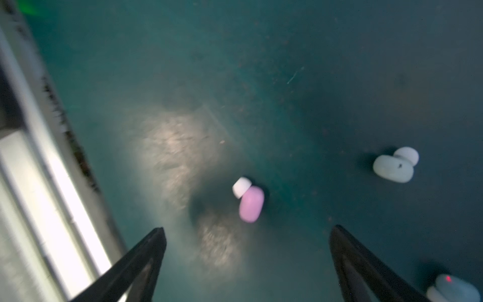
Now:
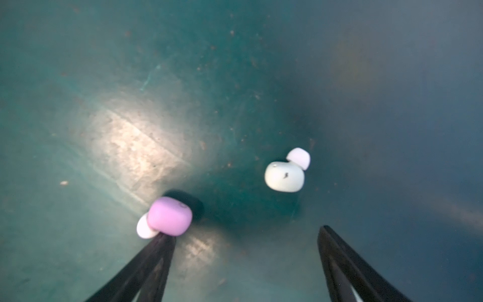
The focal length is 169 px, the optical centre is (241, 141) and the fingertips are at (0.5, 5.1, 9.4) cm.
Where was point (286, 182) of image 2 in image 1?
[398, 171]
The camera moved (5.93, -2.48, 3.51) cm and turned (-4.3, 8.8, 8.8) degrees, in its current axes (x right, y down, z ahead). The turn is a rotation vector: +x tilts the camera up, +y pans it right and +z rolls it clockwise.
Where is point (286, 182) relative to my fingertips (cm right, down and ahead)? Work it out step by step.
Same point in image 1: (398, 171)
Lens distortion: small
With the camera's turn undone = (398, 171) rotated by (4.3, -8.8, -8.8) degrees = (356, 136)
Parallax in x = 356 − 286 = 70 px
Pixels from centre = 356 − 241 = 115 px
Depth = (focal length × move right − pixels from centre × move ahead) / parallax = (169 × 5.93 − 115 × 3.51) / 70 = (1002.17 − 403.65) / 70 = 598.52 / 70 = 8.6 cm
Right of the camera ≈ 2.2 cm
Down from the camera ≈ 1.9 cm
Offset = (right, down, depth) − fingertips = (2.2, 1.9, 8.6) − (0.5, 5.1, 9.4) = (1.7, -3.2, -0.8) cm
Between the fingers? no
